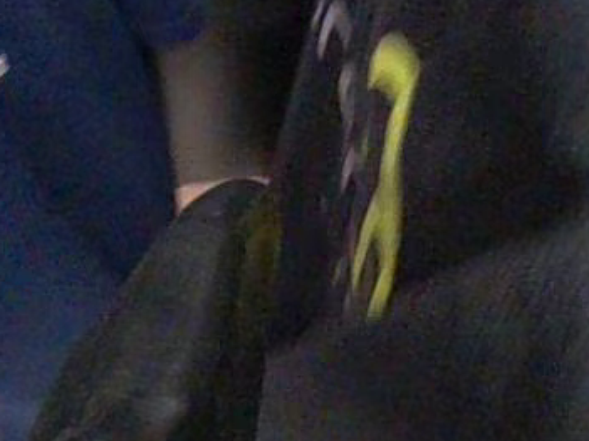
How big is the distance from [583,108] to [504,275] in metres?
0.017

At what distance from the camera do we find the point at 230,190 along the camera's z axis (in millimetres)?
93

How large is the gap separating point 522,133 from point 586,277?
0.016m

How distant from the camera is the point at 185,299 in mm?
67

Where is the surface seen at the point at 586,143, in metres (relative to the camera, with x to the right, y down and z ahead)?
(0.026, -0.007, 0.060)

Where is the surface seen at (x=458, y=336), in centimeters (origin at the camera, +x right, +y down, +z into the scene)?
(1.7, 1.2, 7.0)

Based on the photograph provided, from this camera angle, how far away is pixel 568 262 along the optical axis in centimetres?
5.9

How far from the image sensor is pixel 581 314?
0.058m

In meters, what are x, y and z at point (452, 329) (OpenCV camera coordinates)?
(0.017, 0.012, 0.071)

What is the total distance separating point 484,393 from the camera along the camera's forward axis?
65 mm

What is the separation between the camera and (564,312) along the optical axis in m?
0.059

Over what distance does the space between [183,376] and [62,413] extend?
0.011 meters

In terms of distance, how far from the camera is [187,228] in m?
0.080

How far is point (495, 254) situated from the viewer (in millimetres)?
66

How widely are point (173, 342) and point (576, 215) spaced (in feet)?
0.125

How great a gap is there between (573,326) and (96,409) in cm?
4.2

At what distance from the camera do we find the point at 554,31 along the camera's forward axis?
0.062 meters
